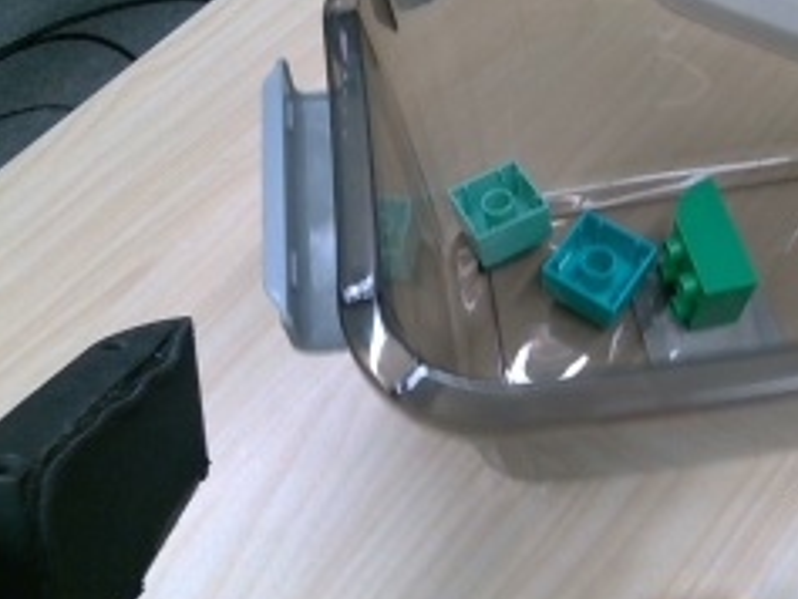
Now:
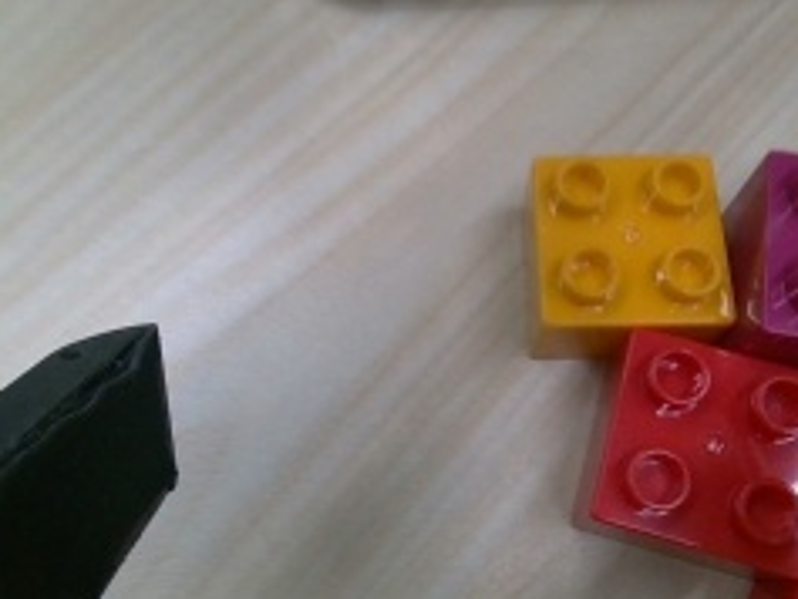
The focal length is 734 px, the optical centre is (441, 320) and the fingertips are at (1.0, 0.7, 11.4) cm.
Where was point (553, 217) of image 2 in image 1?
out of view
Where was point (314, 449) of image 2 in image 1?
out of view
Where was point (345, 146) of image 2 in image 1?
[532, 579]
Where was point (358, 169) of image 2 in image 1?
[542, 595]
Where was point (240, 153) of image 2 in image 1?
[471, 587]
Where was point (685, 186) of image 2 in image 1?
out of view
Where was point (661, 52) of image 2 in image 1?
[718, 498]
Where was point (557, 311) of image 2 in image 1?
out of view
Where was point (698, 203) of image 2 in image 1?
out of view
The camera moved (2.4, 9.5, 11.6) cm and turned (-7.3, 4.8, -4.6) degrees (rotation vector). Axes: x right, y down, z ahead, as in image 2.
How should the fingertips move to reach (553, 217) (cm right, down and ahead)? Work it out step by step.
Match in image 1: out of view, so can't triangulate
Estimated depth: about 12.5 cm
Right of the camera = (x - centre x) * depth / focal length = (553 - 441) * 12.5 / 734 = 1.9 cm
Down from the camera = (y - centre y) * depth / focal length = (217 - 320) * 12.5 / 734 = -1.8 cm
From the fingertips = (right, down, depth) - fingertips = (1.9, -1.8, 12.5) - (1.0, 0.7, 11.4) = (0.9, -2.5, 1.1) cm
Between the fingers? no
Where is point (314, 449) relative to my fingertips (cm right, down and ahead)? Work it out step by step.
Match in image 1: out of view, so can't triangulate
Estimated depth: about 13.2 cm
Right of the camera = (x - centre x) * depth / focal length = (314 - 441) * 13.2 / 734 = -2.3 cm
Down from the camera = (y - centre y) * depth / focal length = (449 - 320) * 13.2 / 734 = 2.3 cm
From the fingertips = (right, down, depth) - fingertips = (-2.3, 2.3, 13.2) - (1.0, 0.7, 11.4) = (-3.3, 1.6, 1.8) cm
Between the fingers? no
